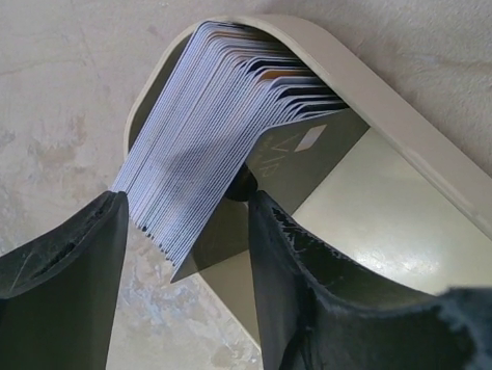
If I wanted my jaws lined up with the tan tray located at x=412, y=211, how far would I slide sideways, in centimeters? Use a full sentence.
The left/right gap between the gripper fingers and the tan tray located at x=412, y=211 measures 8.5 cm to the right.
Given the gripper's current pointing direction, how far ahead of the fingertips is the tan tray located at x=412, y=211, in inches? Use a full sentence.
Along the gripper's pointing direction, the tan tray located at x=412, y=211 lies ahead of the fingertips by 0.3 in.
